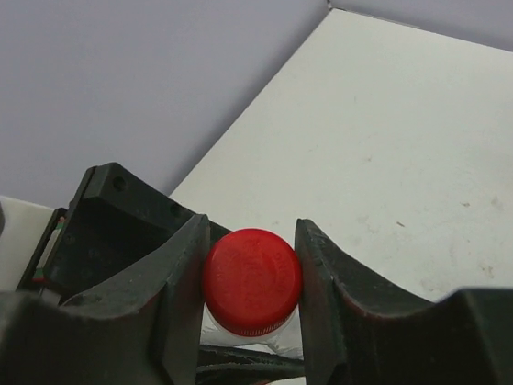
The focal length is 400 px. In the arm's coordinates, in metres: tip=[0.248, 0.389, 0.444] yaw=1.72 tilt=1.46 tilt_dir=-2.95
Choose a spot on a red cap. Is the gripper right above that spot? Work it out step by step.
Red cap: at (252, 280)
Where the gripper would land: (392, 370)
Gap right in the picture ≈ 0.007 m (measured parallel to the ground, though from here the point appears left of the landing spot)
Gap up in the picture ≈ -0.027 m (measured parallel to the ground, though from here the point appears above the landing spot)
Picture right, in the arm's axes = (cos(yaw), sin(yaw)) = (cos(1.72), sin(1.72)) = (-0.149, 0.989)
Picture up, in the arm's axes = (-sin(yaw), cos(yaw)) = (-0.989, -0.149)
Move = gap right × picture right + gap up × picture up = 0.007 × (-0.149, 0.989) + (-0.027) × (-0.989, -0.149) = (0.026, 0.011) m
Goal = tip + move = (0.248, 0.389) + (0.026, 0.011) = (0.274, 0.400) m
Distance to move = √(0.026² + 0.011²) = 0.028 m
Lined up (within 0.02 m)? 0.028 ≥ 0.02, so no
